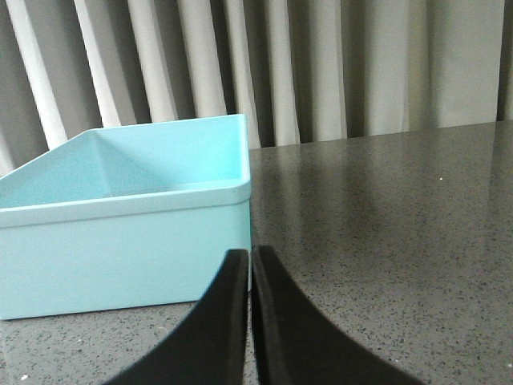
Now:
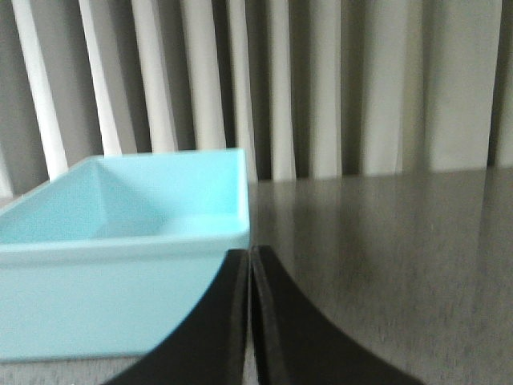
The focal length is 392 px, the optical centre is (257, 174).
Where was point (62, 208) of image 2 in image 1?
[63, 175]
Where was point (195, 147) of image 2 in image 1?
[195, 117]
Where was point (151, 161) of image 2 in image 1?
[150, 130]
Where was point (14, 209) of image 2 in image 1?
[13, 175]
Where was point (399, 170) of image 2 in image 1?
[405, 128]
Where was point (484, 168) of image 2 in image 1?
[494, 120]
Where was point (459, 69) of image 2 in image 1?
[465, 17]
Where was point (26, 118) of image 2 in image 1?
[23, 94]
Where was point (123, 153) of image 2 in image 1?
[123, 125]
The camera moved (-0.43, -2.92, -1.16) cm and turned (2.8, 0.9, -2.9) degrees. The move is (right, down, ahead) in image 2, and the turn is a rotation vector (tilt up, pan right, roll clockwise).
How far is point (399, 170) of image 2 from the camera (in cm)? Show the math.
Same point in image 1: (405, 128)
Lens distortion: small
With the camera's turn undone = (405, 128) rotated by (-2.8, -0.9, 2.9) degrees = (399, 155)
Disparity in y = 155 - 170 = -15 px
Pixels from centre = 155 - 174 = -19 px
Depth = (focal length × move down - pixels from centre × move ahead) / disparity = (392 × (-2.92) - (-19) × (-1.16)) / (-15) = (-1144.64 - 22.04) / (-15) = -1166.68 / (-15) = 77.8 cm
